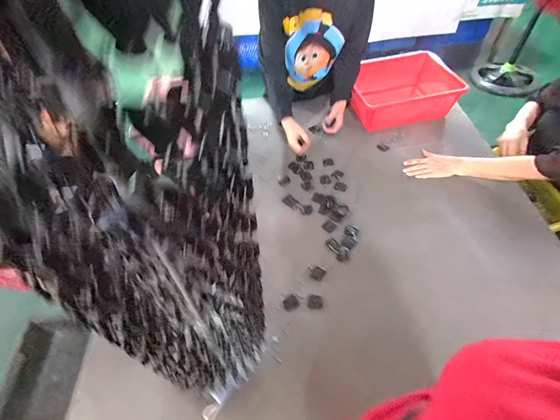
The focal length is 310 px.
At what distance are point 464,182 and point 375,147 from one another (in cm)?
31.4

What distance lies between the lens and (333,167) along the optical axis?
110.1cm

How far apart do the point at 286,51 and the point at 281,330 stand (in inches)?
36.39

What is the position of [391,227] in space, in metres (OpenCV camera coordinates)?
(0.320, 0.049, 0.898)

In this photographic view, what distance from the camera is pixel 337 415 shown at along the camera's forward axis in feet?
2.189

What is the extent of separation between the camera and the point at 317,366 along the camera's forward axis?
0.722 m

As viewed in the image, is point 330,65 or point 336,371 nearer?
point 336,371

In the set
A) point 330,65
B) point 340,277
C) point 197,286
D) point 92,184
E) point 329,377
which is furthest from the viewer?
point 330,65

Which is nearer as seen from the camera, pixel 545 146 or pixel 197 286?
pixel 197 286

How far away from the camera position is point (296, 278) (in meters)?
0.826

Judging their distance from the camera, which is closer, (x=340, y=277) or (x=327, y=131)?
(x=340, y=277)

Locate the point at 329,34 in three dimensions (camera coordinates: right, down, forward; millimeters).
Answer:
(163, -583, 1034)

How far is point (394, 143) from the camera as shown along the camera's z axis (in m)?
1.157

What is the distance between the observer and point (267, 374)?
69.1cm

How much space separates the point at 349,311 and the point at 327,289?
7.8 centimetres

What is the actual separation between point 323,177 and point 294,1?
21.77 inches

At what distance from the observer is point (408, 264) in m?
0.866

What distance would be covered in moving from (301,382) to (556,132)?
1192 millimetres

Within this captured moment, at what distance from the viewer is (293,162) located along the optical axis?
112.6 centimetres

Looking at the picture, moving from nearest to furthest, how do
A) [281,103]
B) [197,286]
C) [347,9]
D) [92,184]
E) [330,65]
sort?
[92,184] < [197,286] < [347,9] < [330,65] < [281,103]

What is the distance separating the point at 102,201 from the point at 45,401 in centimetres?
92.6

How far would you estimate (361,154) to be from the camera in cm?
114.0

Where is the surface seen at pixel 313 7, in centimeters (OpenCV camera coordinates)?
(10.5, -62.6, 96.5)
